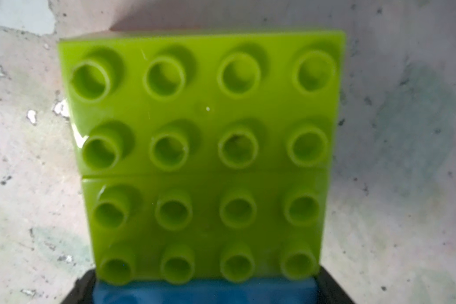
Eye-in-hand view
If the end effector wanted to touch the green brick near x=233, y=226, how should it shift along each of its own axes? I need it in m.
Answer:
right 0.008, up 0.031, back 0.009
